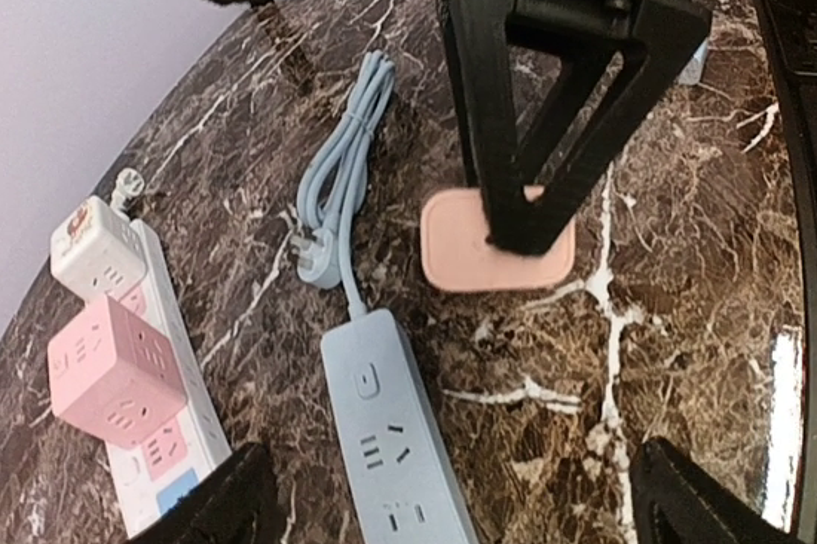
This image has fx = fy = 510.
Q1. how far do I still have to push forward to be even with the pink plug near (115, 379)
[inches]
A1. 3.7

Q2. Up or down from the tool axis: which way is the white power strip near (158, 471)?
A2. down

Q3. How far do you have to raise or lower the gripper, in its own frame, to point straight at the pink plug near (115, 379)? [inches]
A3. down 3.3

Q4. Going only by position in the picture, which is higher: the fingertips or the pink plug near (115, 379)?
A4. the pink plug near (115, 379)

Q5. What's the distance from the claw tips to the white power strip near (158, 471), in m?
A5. 0.234

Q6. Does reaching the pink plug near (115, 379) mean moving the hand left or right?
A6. left

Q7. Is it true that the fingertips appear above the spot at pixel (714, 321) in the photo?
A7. no

